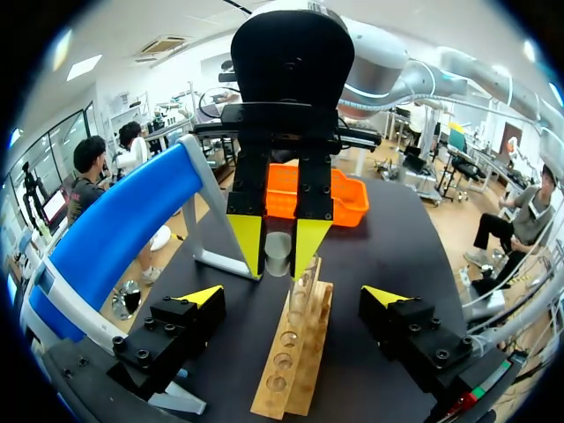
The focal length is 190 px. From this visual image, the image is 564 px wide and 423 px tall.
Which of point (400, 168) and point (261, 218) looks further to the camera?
point (400, 168)

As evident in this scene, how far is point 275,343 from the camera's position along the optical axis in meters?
0.188

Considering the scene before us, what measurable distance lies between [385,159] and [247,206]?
135.05 inches

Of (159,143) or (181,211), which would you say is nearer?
(181,211)

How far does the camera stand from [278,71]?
0.275 feet

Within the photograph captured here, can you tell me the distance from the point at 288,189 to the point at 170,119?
3395 mm

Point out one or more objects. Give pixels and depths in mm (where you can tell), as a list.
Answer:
- whitish cylinder [278,254]: 114 mm
- blue chair [115,238]
- rack [295,357]: 174 mm

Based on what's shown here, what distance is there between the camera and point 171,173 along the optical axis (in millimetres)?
180

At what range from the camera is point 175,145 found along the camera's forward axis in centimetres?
18.5

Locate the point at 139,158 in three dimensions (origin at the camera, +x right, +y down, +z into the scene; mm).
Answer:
(-1136, -469, 1009)

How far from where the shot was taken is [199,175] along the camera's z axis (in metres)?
0.219

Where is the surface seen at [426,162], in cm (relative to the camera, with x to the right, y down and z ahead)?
(155.5, -66.6, 166.5)

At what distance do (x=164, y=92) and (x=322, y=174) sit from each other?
5773 mm

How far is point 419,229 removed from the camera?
1.480 feet

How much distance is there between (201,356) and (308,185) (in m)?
0.318

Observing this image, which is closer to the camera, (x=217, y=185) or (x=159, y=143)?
(x=217, y=185)

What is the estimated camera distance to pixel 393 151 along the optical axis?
333.1 centimetres

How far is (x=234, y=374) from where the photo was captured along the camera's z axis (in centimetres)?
20.9
